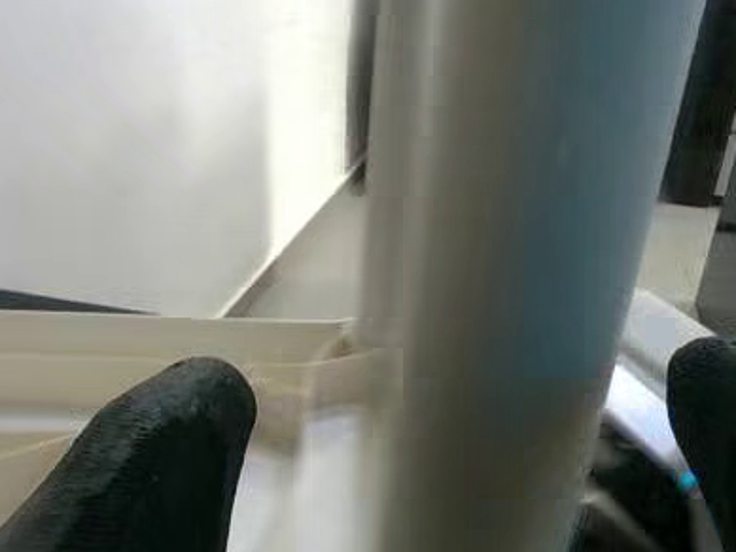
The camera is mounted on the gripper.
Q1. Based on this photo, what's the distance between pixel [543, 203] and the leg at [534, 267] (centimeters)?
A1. 0.7 cm

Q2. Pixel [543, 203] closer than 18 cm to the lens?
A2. Yes

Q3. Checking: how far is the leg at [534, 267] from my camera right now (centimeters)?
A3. 7.7 cm

